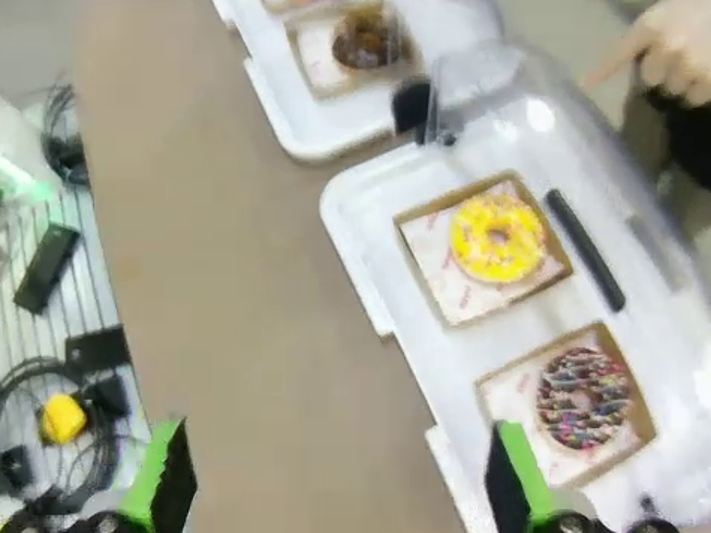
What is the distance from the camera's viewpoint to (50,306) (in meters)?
0.74

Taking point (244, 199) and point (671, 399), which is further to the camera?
point (244, 199)

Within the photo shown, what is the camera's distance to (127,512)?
0.09 m

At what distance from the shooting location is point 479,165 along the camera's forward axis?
581 mm

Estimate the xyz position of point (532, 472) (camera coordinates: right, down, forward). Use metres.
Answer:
(0.039, 0.044, 0.109)

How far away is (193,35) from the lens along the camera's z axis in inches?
28.51

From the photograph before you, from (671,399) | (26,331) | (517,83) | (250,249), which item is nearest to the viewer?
(517,83)

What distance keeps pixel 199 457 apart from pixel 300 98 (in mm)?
429

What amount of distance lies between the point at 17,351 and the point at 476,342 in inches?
26.44

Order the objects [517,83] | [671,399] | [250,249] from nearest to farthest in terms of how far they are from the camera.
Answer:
[517,83], [671,399], [250,249]

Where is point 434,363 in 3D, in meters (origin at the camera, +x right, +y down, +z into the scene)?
(0.076, 0.091, 0.506)

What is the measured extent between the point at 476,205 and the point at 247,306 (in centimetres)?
25.5

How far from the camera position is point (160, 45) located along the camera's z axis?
2.375 feet

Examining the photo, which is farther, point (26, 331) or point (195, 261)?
point (26, 331)

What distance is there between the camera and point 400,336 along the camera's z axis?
50.5 cm

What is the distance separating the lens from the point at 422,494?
1.536 ft

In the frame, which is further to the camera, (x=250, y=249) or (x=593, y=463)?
(x=250, y=249)

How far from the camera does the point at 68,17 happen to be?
2.11 metres

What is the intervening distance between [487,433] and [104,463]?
19.47 inches

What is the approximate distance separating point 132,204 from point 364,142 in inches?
11.36

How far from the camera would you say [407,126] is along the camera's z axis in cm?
59.4

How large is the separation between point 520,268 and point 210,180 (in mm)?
362

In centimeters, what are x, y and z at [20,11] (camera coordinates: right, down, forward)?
(-170.7, -135.7, 222.3)
